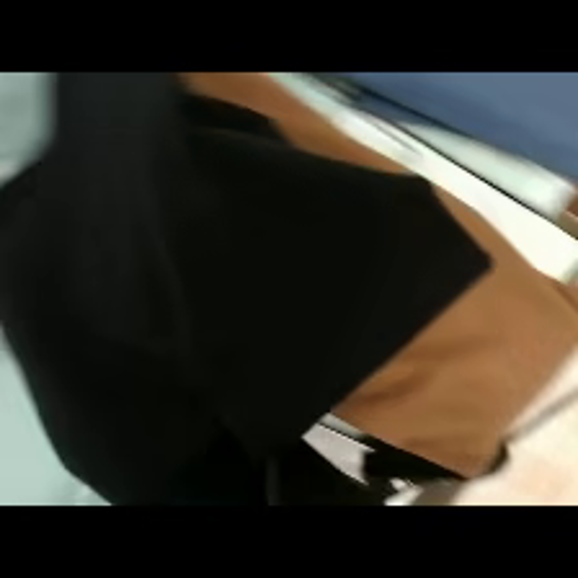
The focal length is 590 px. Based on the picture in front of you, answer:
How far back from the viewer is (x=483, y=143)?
1.421ft

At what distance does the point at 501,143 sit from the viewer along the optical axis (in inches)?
17.02

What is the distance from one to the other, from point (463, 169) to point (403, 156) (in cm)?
4.6

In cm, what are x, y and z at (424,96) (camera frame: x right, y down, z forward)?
(12.4, -16.1, 42.4)

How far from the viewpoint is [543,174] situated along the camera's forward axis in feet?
1.438

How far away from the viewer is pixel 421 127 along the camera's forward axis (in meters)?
0.433

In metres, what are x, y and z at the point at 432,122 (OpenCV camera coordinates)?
(0.133, -0.145, 0.433)

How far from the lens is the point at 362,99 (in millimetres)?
429

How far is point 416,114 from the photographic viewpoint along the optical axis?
0.432 meters

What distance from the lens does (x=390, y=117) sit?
1.417 feet

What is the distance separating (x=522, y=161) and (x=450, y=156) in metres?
0.053

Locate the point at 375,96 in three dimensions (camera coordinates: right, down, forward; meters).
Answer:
(0.090, -0.163, 0.429)

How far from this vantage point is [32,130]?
42.5cm

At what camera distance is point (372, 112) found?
0.431 metres
